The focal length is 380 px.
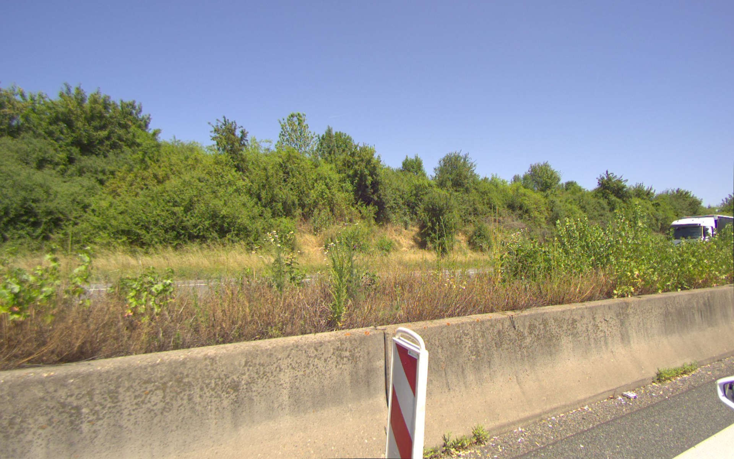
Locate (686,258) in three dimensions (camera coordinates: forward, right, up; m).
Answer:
(5.25, 4.42, -0.36)

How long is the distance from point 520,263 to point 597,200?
5001cm

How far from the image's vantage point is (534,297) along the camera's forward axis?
3.91m

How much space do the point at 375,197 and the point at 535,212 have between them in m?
18.3

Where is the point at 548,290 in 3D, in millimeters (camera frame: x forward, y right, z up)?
(3789, 1803, -563)

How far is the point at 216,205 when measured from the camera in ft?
73.6

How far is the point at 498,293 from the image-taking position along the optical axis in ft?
13.5

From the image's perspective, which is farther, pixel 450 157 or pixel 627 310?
pixel 450 157

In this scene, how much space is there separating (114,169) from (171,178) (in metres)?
3.41

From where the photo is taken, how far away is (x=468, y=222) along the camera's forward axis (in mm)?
35624

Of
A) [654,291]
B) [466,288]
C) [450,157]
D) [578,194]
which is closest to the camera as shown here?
[466,288]

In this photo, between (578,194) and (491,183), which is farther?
(578,194)

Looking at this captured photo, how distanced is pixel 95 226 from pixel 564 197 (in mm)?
44099

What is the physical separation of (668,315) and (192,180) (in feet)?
75.6

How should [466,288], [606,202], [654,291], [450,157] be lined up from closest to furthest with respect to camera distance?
[466,288]
[654,291]
[450,157]
[606,202]

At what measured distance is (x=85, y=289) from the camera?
305 cm

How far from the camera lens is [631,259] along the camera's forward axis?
4436 millimetres

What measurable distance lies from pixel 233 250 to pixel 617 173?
51013 millimetres

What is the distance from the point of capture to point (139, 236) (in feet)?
66.7

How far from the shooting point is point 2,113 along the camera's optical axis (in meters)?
21.4

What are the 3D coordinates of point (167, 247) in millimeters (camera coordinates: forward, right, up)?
(20621, -11104, -802)

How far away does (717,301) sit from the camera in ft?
17.1

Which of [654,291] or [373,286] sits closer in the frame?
[373,286]
